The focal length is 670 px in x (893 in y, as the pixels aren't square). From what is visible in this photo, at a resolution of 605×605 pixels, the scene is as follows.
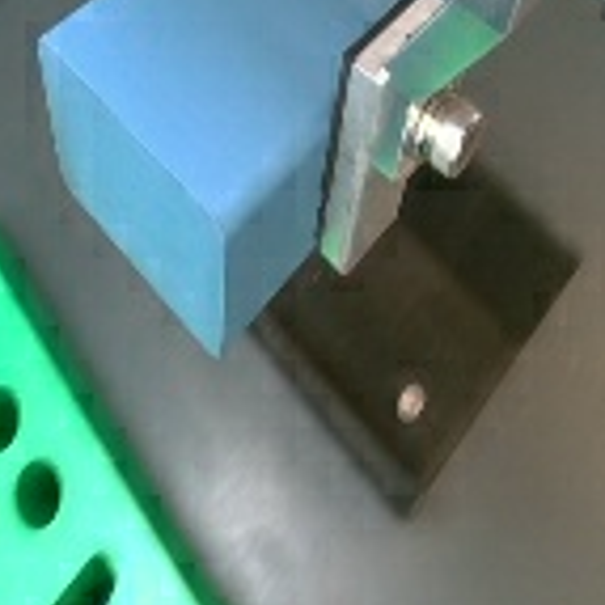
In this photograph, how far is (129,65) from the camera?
12.0 centimetres

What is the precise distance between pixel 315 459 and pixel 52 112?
0.202 metres

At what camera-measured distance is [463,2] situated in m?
0.109

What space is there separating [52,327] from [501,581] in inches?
8.74

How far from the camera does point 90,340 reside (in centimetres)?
32.7

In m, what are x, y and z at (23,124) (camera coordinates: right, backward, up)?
(-0.159, -0.357, 0.076)

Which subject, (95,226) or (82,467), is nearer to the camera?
(82,467)

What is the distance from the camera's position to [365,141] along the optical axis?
0.380 ft

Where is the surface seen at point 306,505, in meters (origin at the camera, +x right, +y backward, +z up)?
(0.001, -0.303, -0.068)

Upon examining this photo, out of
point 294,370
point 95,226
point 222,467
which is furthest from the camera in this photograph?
point 95,226

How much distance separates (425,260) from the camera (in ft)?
1.030

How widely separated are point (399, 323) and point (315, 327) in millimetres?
38

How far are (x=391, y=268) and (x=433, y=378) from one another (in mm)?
42

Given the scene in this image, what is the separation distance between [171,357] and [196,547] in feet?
0.225

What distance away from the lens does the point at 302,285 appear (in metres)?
0.317

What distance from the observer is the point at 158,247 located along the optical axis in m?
0.126

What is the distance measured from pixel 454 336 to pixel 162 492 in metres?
0.144

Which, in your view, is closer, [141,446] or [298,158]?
[298,158]

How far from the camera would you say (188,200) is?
0.361 ft

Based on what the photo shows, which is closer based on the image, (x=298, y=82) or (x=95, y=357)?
(x=298, y=82)

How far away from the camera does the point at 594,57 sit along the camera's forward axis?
33.5 centimetres

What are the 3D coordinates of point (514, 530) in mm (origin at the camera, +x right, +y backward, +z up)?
(88, -294, -72)

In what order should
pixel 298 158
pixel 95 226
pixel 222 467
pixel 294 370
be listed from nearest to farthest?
1. pixel 298 158
2. pixel 294 370
3. pixel 222 467
4. pixel 95 226
